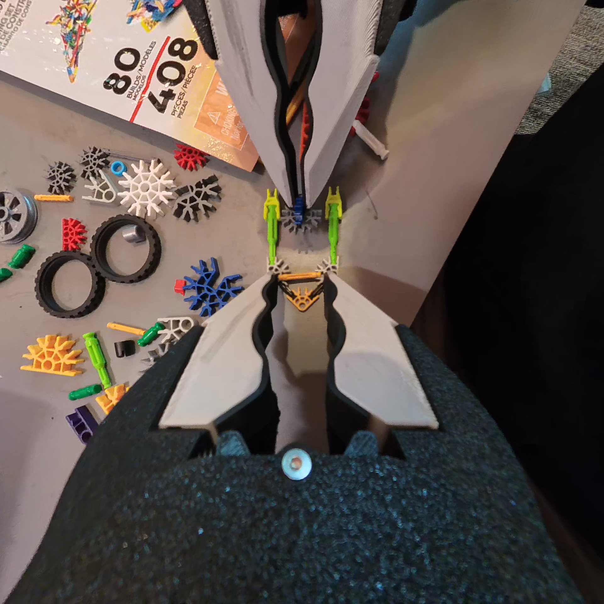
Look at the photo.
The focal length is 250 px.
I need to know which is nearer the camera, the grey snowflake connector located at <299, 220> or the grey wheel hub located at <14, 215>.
the grey snowflake connector

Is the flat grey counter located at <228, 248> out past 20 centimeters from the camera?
nope

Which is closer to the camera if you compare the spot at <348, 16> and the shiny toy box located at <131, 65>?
the spot at <348, 16>

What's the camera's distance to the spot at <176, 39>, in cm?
about 15.9 centimeters

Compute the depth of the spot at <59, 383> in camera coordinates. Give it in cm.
about 16.6 centimeters

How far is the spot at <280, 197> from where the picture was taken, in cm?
about 16.3 centimeters

